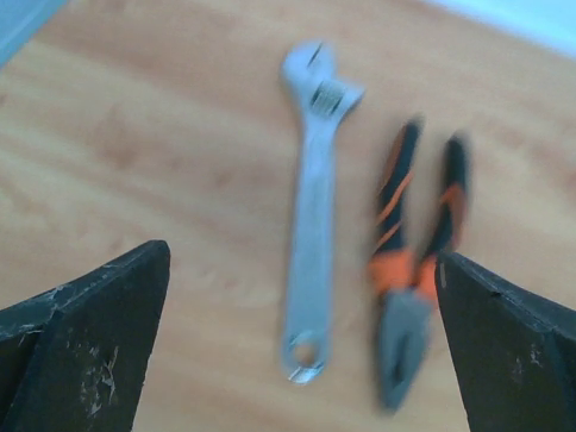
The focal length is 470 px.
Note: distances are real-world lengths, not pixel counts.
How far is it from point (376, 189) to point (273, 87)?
0.112 metres

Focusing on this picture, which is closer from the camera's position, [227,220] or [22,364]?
[22,364]

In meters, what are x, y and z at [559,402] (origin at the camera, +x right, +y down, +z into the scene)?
(0.045, 0.031, 0.076)

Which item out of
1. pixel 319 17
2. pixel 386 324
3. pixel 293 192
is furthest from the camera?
pixel 319 17

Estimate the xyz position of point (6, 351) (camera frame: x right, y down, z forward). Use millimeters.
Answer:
(-43, 21, 72)

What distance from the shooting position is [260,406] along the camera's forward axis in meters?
0.252

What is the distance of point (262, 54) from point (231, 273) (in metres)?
0.185

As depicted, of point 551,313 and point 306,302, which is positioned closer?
point 551,313

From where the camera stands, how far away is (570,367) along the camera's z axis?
73 mm

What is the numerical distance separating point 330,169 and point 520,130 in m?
0.174

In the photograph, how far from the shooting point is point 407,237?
1.013ft

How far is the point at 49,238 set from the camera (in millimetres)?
278

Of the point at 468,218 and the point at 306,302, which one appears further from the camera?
the point at 468,218

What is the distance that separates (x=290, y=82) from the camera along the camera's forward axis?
0.344 meters

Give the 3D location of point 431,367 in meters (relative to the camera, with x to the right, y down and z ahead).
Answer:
(0.085, 0.089, 0.274)

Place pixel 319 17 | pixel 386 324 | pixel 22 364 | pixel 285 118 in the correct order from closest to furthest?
pixel 22 364 < pixel 386 324 < pixel 285 118 < pixel 319 17

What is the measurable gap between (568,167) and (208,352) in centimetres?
30.8

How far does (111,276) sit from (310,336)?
17.0 centimetres

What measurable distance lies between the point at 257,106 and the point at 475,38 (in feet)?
0.734

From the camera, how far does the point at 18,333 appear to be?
80 millimetres

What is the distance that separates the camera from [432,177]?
336 millimetres

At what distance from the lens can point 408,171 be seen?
1.013 ft

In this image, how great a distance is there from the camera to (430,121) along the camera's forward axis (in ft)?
1.185
